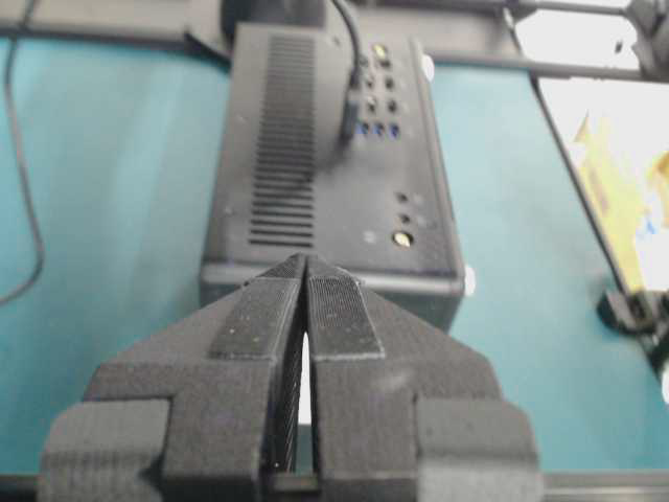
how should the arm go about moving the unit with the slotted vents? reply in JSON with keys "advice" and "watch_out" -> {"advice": "unplug the cable first, then grip the body by its outer edges and move it slowly", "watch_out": "don't pull on the cable or press on the ports and vents"}
Please estimate how far the box near (325, 157) lies from the spot at (213, 147). -> about 30.6 centimeters
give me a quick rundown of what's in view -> A dark electronics unit with a row of slotted vents and a cluster of ports sits on a teal surface, with a cable plugged into it. Metal bars run along the top and bottom of the view, and another loose cable hangs at the left. The gripper's two dark fingers are in the foreground, pointing at the unit.
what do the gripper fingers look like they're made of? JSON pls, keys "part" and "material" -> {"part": "gripper fingers", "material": "dark plastic or rubber, by the look of it"}
From where this photo was taken, how far away is the spot at (145, 68)? -> about 70.0 centimeters
Is the spot at (514, 80) less than 100 centimeters from the camera? -> yes
